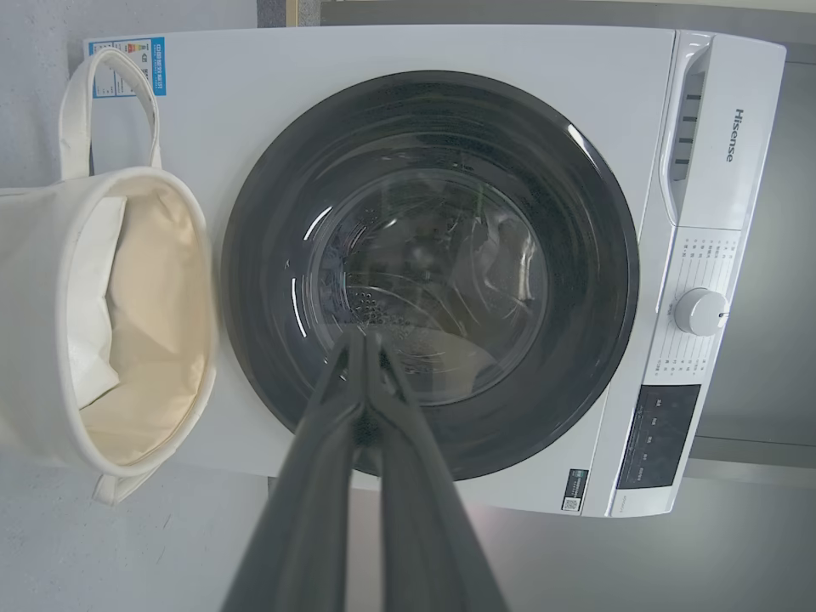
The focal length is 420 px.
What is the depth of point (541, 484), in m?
0.55
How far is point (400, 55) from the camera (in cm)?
46.9
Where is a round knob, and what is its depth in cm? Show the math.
Location: (700, 311)
Edges: (676, 303), (724, 320)
Apparent span = √((724 − 676)² + (320 − 303)²) = 51 px
Actual span ≈ 5.3 cm
Depth = focal length × actual span / apparent span = 420 × 5.3 / 51 = 43.6 cm
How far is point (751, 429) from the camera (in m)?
1.44
